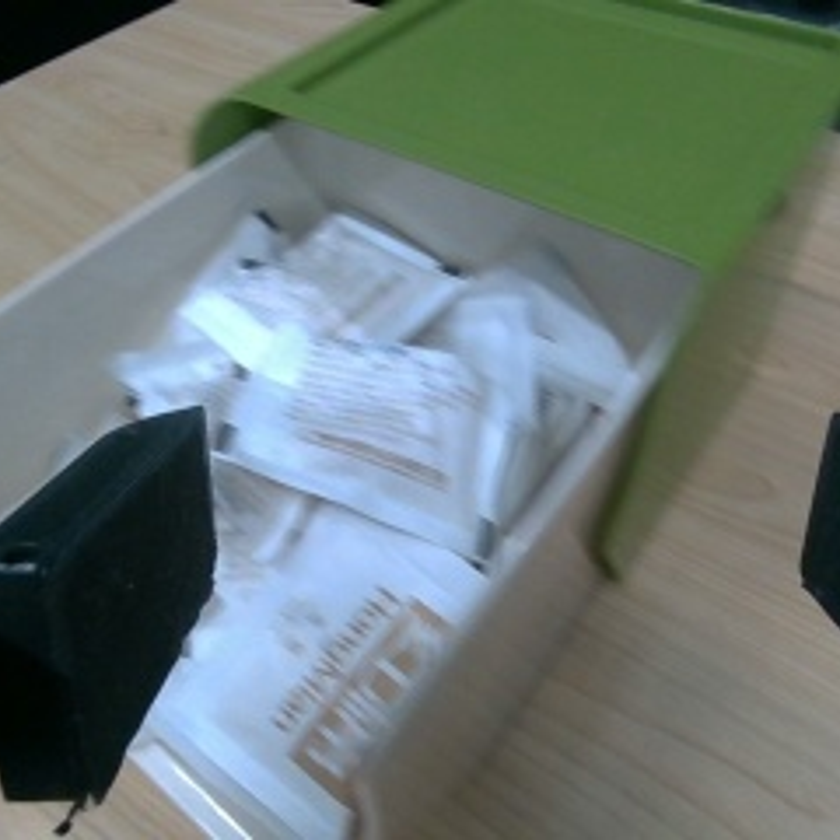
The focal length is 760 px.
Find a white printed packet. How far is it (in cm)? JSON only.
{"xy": [355, 418], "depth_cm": 17.7}
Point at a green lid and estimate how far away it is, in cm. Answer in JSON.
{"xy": [638, 113], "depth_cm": 19.7}
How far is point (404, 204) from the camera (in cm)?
22.6
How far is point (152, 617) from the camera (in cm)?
7.8
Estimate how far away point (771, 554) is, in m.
0.25
